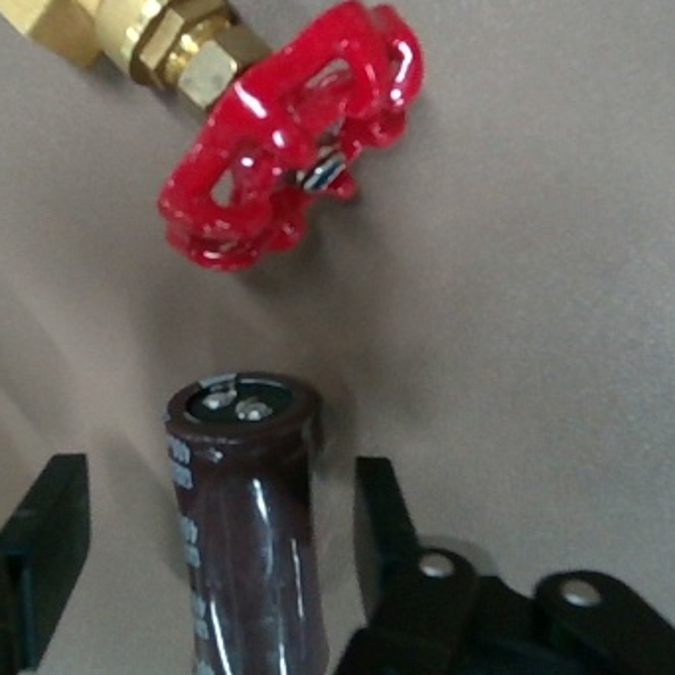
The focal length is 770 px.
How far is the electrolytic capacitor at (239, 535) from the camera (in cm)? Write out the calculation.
Physical size ≈ 2.4 cm
Opposite edges: (183, 537), (311, 533)
Size in the image = √((311 − 183)² + (537 − 533)²) = 128 px
Distance from the camera = focal length × physical size / size in the image = 770 × 2.4 / 128 = 14.4 cm
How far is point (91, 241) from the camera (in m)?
0.17
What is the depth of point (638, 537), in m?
0.16
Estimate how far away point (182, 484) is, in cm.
14.3
